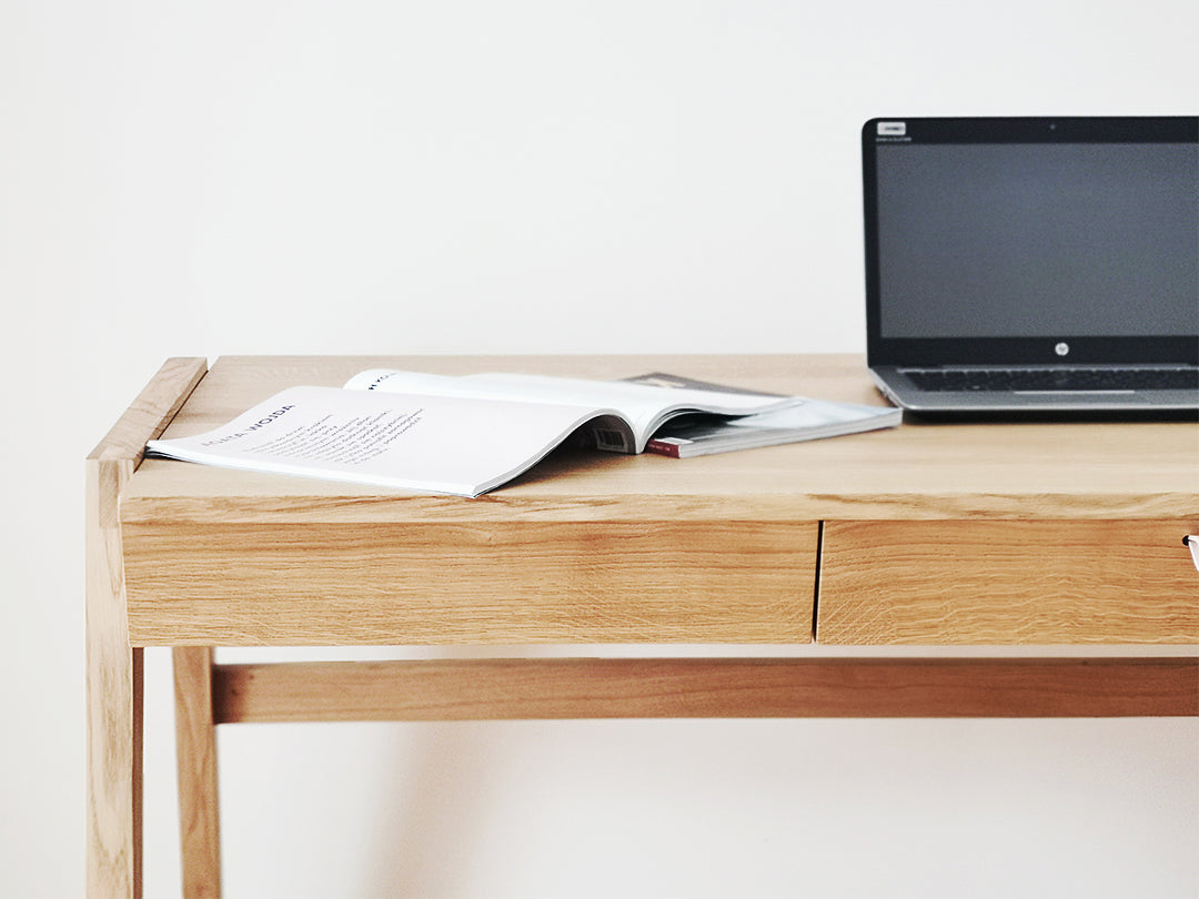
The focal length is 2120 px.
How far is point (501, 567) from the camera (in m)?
1.293
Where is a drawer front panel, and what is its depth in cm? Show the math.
Location: (474, 584)
Edges: (129, 584), (814, 584)
Size in pixels = 814 − 129 = 685 px
Real size ≈ 41.9 cm
Distance = focal length × real size / size in pixels = 2120 × 41.9 / 685 = 129.7 cm
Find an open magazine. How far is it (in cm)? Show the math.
Location: (444, 428)
Edges: (147, 447), (798, 400)
Size in pixels = √((798 − 147)² + (447 − 400)²) = 653 px
Real size ≈ 43.1 cm
Distance = focal length × real size / size in pixels = 2120 × 43.1 / 653 = 139.9 cm
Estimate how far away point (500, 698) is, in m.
1.810
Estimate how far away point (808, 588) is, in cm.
130.9
